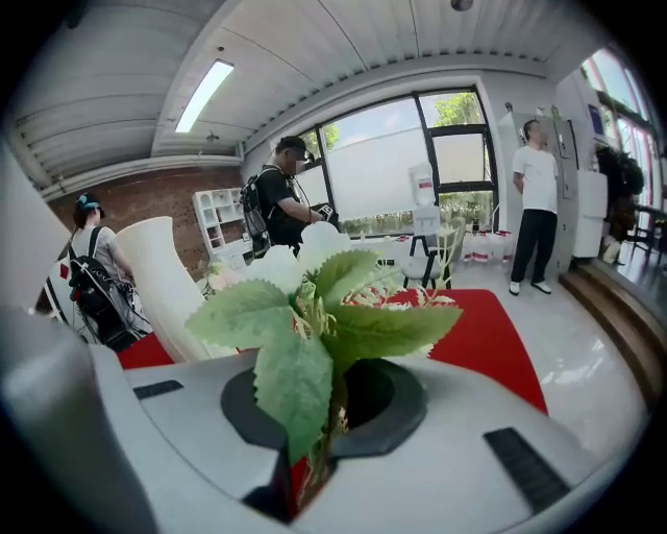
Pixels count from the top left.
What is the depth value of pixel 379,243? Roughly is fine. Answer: 233 cm.
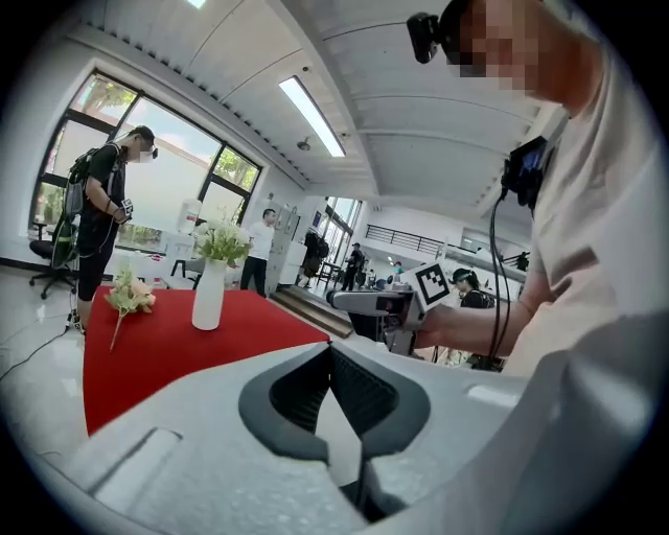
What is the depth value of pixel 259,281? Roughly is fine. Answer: 254 cm.
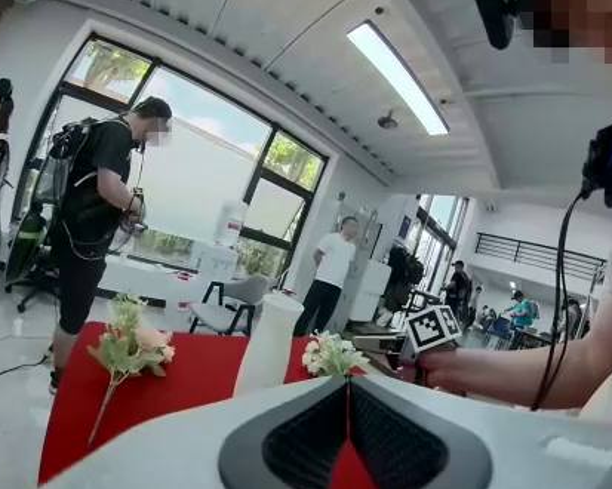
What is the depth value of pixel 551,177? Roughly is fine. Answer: 163 cm.
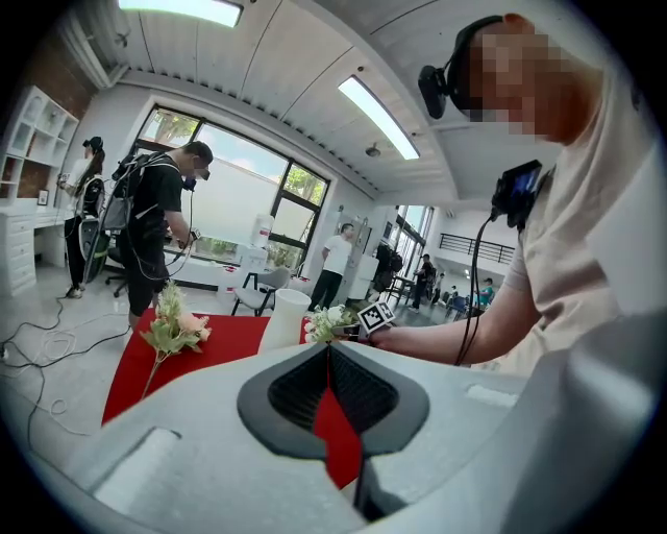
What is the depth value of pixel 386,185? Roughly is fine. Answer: 317 cm.
